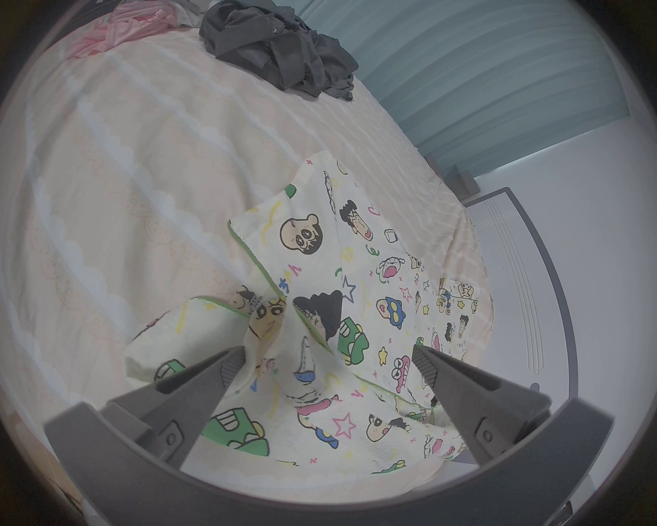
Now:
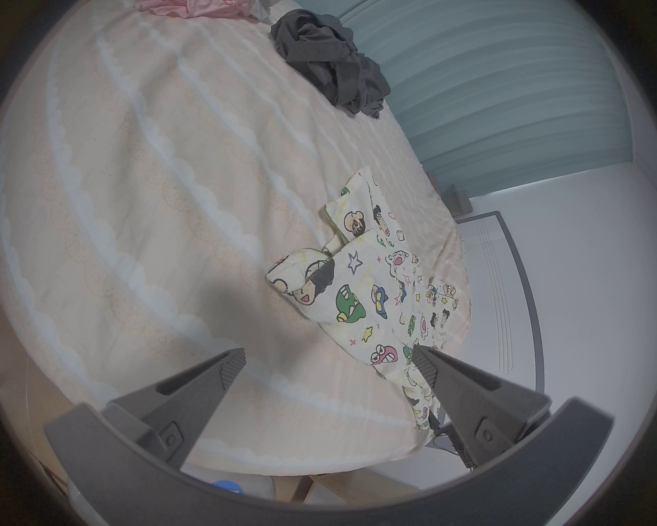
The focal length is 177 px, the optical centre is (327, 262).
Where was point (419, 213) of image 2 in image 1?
[419, 202]
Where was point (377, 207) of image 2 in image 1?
[349, 202]
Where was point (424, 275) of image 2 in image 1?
[432, 279]
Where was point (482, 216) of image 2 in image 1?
[491, 195]
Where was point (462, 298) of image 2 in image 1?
[481, 297]
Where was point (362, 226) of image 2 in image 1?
[318, 235]
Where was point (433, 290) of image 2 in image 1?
[446, 294]
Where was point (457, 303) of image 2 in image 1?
[476, 304]
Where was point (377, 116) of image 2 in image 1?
[350, 98]
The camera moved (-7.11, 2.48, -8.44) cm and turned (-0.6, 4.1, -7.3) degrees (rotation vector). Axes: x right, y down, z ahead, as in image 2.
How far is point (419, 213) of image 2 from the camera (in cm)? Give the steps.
Match in image 1: (419, 202)
Lens distortion: too large to triangulate
Estimated depth ≈ 59.7 cm
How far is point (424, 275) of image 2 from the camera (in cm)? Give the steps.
Match in image 1: (432, 279)
Lens distortion: too large to triangulate
Estimated depth ≈ 48.6 cm
